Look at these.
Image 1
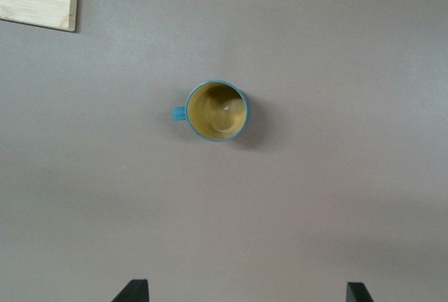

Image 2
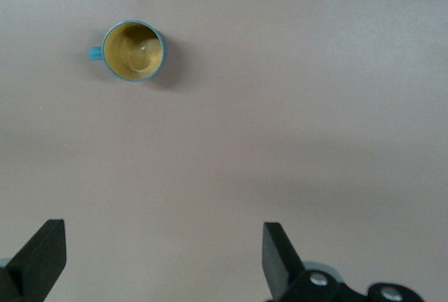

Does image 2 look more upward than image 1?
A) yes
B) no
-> B
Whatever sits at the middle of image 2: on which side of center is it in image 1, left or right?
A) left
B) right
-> B
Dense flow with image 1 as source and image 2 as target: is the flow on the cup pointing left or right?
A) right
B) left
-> B
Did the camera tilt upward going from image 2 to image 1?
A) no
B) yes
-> B
